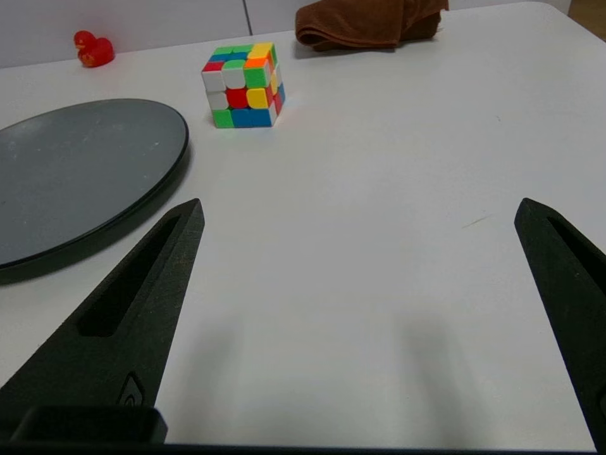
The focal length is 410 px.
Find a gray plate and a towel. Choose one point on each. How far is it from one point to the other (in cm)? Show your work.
Gray plate: pixel (37, 186), depth ≈ 33.5 cm
Towel: pixel (340, 23), depth ≈ 47.3 cm
Gap across the image ≈ 32.6 cm
Depth gap = 47.3 - 33.5 = 13.8 cm
Distance = √(gap across the image² + depth gap²) = √(32.6² + 13.8²) = 35.4 cm
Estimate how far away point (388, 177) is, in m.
0.305
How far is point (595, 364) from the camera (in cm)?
8.6
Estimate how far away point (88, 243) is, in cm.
28.2
